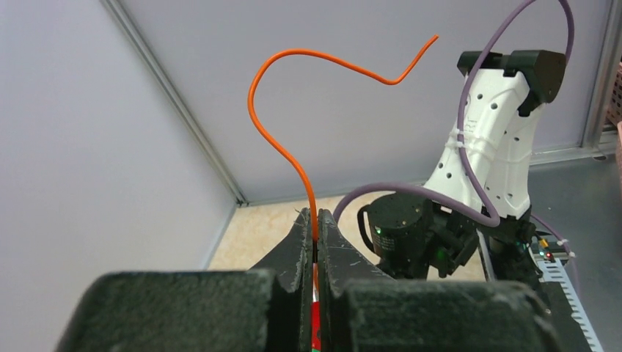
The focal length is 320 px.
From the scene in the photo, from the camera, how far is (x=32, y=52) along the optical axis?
1.947 feet

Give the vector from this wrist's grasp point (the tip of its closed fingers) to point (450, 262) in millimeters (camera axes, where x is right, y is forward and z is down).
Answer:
(154, 211, 79)

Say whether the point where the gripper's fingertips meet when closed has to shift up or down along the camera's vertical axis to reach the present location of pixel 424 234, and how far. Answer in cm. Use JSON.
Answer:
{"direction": "down", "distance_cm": 4.1}

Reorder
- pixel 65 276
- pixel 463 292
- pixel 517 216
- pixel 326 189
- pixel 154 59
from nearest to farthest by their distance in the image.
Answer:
1. pixel 463 292
2. pixel 517 216
3. pixel 65 276
4. pixel 154 59
5. pixel 326 189

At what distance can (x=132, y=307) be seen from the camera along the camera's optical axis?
32 mm

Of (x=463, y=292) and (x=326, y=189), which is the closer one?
(x=463, y=292)

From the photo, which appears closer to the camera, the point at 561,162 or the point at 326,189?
the point at 561,162

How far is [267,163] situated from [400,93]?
0.46 m

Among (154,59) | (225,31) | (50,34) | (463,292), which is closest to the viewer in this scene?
(463,292)

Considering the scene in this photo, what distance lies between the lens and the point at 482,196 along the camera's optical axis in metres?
0.37

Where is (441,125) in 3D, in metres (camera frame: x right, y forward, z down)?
(0.330, 0.828, -0.134)

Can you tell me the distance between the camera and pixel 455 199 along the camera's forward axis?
1.233 feet

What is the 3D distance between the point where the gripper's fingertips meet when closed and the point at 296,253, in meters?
0.06

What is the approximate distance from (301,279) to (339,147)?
2.839ft

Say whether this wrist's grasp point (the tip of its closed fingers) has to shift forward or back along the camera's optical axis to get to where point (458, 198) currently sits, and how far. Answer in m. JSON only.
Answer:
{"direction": "forward", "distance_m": 0.225}

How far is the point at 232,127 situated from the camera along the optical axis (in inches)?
37.36

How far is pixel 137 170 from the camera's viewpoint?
0.77m

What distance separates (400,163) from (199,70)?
0.62 m

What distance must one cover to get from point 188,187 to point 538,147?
0.96m

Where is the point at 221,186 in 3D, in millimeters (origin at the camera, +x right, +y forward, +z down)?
(-318, 1061, 35)

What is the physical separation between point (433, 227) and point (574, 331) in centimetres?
37.7

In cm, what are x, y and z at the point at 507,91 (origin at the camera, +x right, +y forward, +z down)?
(22.5, 36.9, -10.0)

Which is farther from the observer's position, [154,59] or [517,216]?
[154,59]

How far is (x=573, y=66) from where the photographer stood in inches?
26.94

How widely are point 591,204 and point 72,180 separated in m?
1.07

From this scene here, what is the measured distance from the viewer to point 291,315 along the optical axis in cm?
4.7

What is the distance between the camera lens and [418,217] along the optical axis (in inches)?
12.08
